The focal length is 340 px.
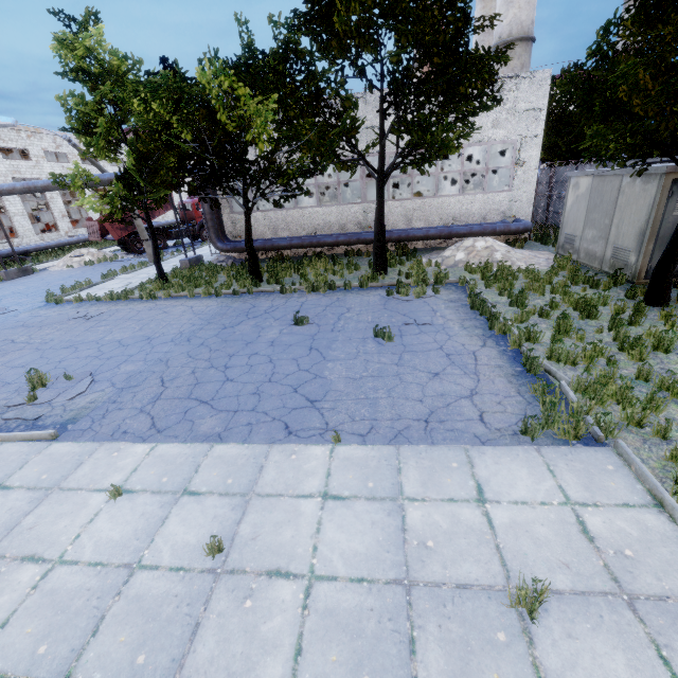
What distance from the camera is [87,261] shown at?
970 inches

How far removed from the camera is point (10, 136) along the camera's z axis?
31234mm

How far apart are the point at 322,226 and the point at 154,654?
64.5 feet

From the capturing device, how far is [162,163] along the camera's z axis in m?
13.2

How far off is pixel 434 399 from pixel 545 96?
18.6m

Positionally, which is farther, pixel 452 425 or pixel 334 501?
pixel 452 425

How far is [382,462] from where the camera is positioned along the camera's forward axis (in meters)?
4.92

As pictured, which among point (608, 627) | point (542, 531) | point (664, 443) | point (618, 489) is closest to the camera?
point (608, 627)

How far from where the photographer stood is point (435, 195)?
62.0ft

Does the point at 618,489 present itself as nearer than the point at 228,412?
Yes

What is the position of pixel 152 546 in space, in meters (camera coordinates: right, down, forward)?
(-2.21, 2.45, 4.02)

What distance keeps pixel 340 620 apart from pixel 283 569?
2.58ft

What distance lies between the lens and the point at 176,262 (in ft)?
74.2

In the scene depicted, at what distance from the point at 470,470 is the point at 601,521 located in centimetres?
144

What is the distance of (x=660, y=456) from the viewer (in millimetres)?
4621

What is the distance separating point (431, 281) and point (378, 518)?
34.0 feet

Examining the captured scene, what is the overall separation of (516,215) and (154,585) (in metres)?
21.5

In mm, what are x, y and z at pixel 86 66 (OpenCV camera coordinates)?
(-9328, -10071, 12516)

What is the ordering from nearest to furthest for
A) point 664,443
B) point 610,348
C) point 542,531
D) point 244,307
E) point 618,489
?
point 542,531, point 618,489, point 664,443, point 610,348, point 244,307

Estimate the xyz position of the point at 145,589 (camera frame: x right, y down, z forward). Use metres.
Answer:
(-2.04, 2.64, 3.57)

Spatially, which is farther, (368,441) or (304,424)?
(304,424)

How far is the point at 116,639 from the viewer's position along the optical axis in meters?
3.18

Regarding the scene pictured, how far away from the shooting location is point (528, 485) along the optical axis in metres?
4.36
